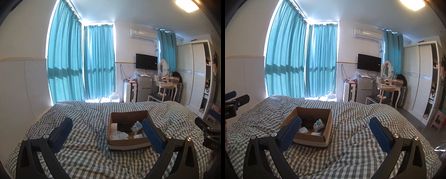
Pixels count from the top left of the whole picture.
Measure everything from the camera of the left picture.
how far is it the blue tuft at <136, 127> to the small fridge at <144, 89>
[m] They're about 1.845 m apart.
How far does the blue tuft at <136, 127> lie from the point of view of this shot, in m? I'd say 0.424 m.
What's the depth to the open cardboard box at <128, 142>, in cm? 30.2 cm from the camera.
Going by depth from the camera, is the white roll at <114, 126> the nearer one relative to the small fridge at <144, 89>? Yep.
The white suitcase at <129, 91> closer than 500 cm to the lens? Yep.
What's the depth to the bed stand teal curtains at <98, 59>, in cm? The depth is 231.3 cm.
